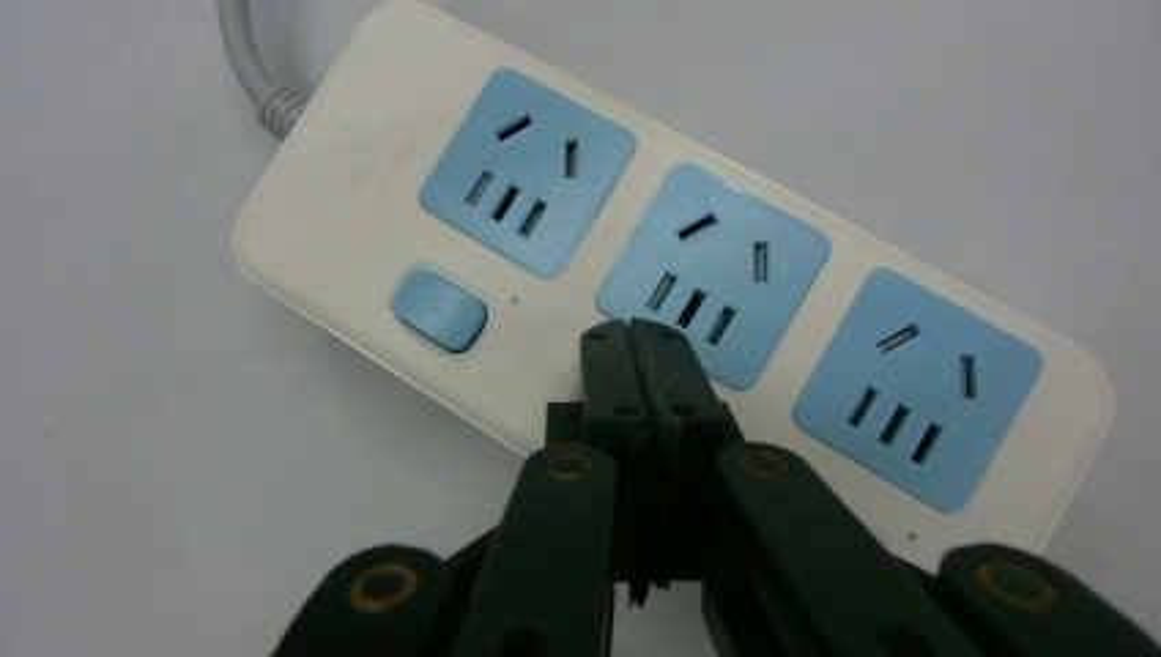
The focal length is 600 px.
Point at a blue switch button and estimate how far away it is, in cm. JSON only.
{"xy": [436, 307], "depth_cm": 11.6}
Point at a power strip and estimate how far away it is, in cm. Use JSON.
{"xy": [480, 212], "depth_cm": 11.9}
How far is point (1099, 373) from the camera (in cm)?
10.5
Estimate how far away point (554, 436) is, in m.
0.083
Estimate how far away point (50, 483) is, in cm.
15.2
